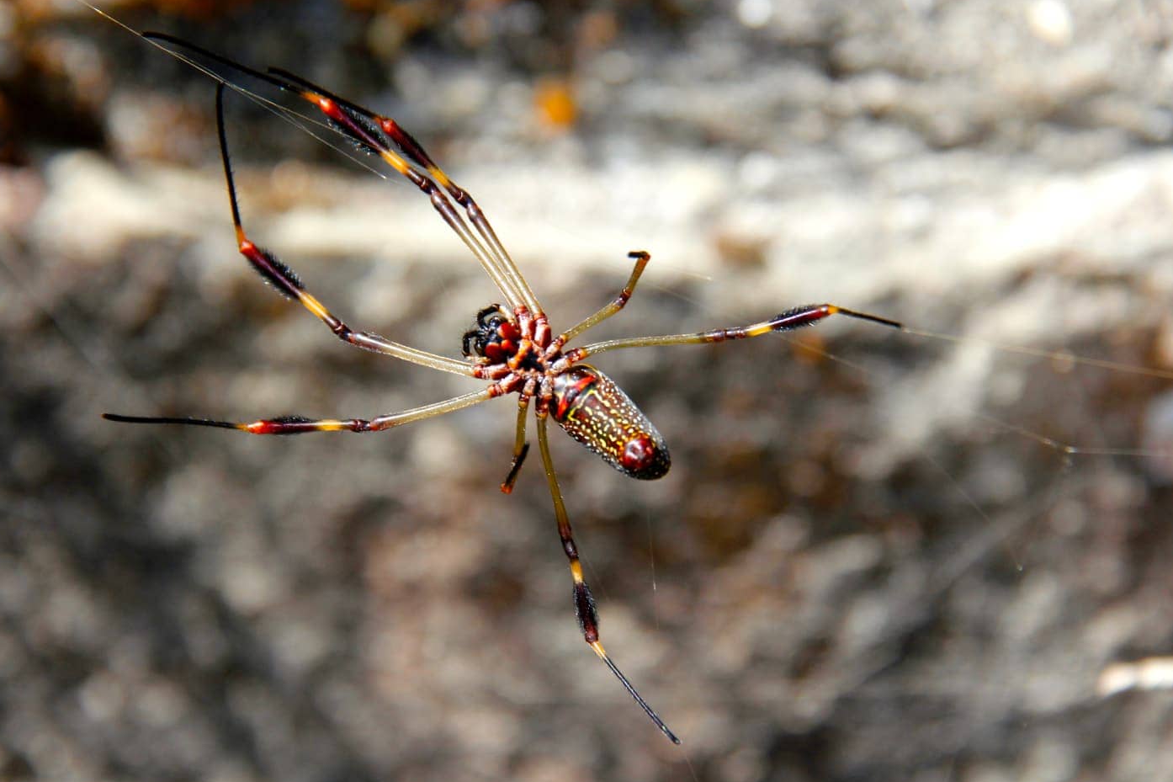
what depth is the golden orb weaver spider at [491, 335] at 13.8 centimetres
